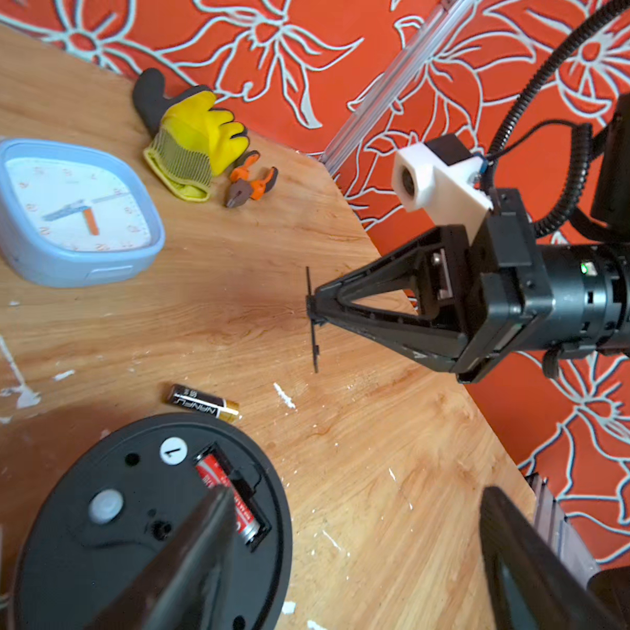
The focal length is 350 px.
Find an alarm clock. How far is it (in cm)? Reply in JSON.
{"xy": [71, 215], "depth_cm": 23.3}
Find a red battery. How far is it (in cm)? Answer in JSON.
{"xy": [208, 466], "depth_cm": 19.1}
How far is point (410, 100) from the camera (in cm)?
72.7
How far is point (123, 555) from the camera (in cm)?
14.7
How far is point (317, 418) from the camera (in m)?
0.338
